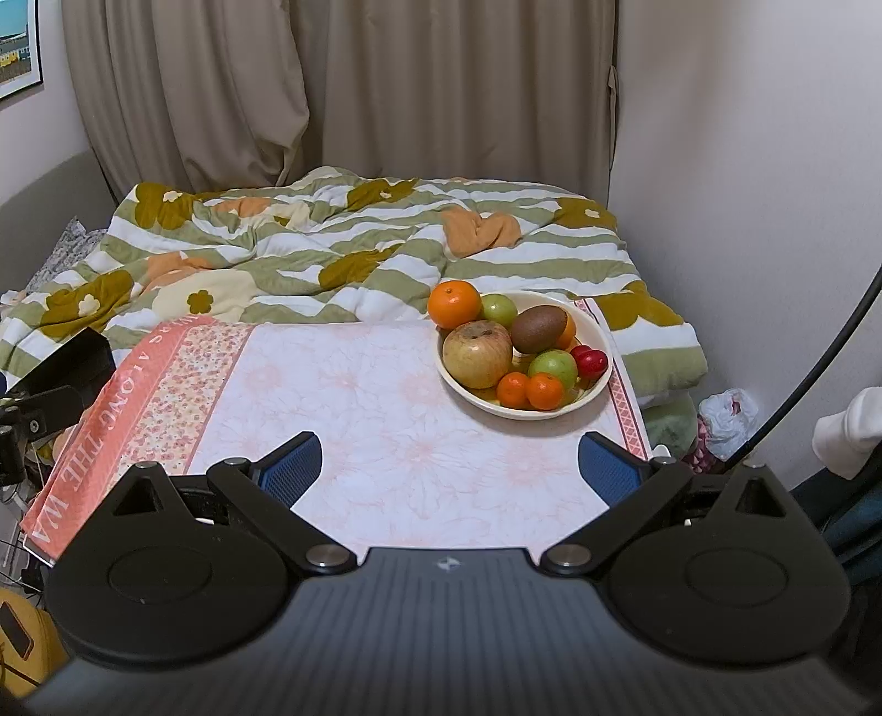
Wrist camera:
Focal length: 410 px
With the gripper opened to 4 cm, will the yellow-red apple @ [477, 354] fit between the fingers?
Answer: no
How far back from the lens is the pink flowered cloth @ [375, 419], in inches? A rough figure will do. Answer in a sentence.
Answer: The depth of the pink flowered cloth @ [375, 419] is 16 in.
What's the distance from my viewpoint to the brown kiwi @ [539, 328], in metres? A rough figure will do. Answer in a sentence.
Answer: Relative to the camera, the brown kiwi @ [539, 328] sits at a depth of 0.41 m.
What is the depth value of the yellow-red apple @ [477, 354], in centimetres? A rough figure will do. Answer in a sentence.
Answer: Looking through the camera, the yellow-red apple @ [477, 354] is about 39 cm away.
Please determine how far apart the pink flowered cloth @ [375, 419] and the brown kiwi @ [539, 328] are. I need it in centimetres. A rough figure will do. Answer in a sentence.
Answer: A straight line from the pink flowered cloth @ [375, 419] to the brown kiwi @ [539, 328] would be 19 cm long.
